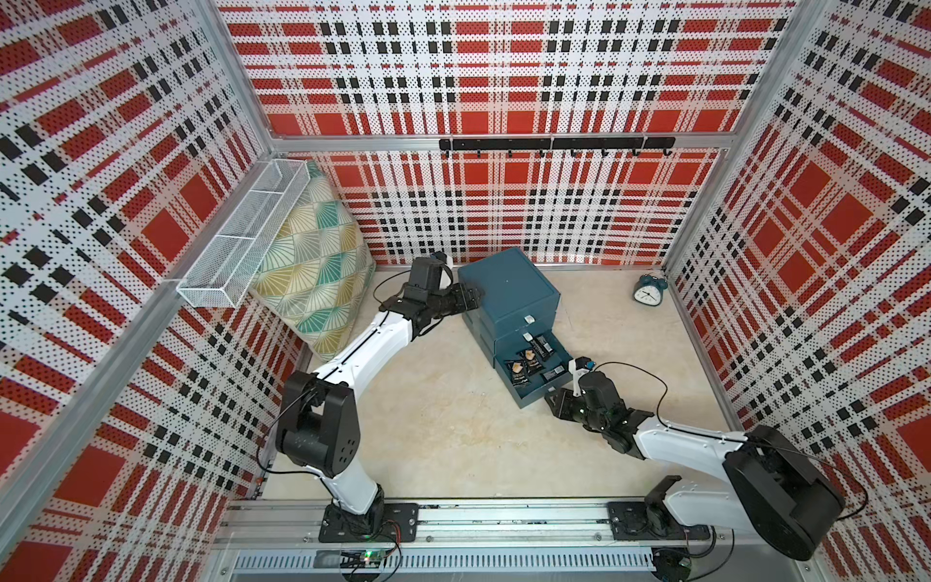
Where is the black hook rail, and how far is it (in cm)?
(604, 144), 90.3 cm
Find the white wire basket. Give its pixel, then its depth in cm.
(227, 268), 70.8 cm
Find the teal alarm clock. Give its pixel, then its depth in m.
(650, 289), 1.093 m
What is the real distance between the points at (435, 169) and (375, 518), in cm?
85.0
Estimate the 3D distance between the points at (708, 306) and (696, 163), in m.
0.419
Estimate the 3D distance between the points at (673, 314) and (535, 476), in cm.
67.1
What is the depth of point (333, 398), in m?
0.453
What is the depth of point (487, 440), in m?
0.864
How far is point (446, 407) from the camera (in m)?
0.921
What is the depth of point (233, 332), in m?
0.803
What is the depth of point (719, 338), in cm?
102.3
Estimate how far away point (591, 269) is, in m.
1.293
